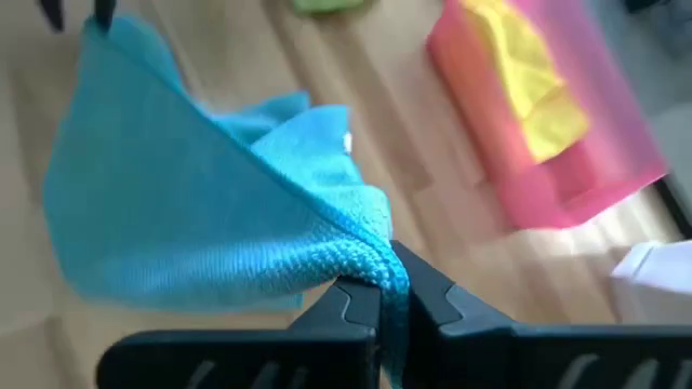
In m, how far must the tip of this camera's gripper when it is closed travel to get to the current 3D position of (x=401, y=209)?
0.226

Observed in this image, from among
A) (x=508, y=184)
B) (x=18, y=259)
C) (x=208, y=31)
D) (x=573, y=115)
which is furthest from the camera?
(x=573, y=115)

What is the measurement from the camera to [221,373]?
1.44 inches

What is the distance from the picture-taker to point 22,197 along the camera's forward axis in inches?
9.15

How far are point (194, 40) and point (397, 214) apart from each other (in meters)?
0.238

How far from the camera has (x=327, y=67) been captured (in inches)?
13.59

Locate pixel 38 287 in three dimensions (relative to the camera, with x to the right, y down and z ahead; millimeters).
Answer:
(-199, 59, 223)

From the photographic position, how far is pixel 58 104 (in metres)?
0.255

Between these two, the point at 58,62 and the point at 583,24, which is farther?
the point at 583,24

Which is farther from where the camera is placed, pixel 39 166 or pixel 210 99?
pixel 210 99

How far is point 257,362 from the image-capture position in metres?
0.036

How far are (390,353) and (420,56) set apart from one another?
374 millimetres

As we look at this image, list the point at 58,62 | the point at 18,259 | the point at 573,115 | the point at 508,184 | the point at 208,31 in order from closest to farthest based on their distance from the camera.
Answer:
the point at 18,259 → the point at 58,62 → the point at 208,31 → the point at 508,184 → the point at 573,115

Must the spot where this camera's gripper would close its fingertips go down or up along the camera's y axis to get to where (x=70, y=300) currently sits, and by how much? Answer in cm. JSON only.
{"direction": "down", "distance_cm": 5.0}

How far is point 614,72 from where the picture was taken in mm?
410

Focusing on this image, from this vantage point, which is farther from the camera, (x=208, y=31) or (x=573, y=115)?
(x=573, y=115)

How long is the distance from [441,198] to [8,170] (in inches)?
13.51

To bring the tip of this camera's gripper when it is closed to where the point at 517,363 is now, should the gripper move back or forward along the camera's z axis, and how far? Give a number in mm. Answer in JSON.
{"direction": "back", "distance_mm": 73}

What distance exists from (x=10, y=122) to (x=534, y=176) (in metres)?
0.420

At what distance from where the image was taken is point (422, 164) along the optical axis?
0.353 meters

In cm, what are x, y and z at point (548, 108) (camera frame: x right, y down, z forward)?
(23.7, -10.4, 41.4)

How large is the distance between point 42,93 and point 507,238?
0.423 metres

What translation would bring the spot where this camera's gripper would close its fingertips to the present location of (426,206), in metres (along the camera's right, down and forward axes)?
(0.065, -0.008, 0.233)

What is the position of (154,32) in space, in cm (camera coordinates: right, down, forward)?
(-16.3, -13.6, 29.0)

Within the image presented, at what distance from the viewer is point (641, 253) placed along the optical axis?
1.318 ft

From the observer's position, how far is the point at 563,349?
0.035 m

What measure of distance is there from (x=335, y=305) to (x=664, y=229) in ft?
1.888
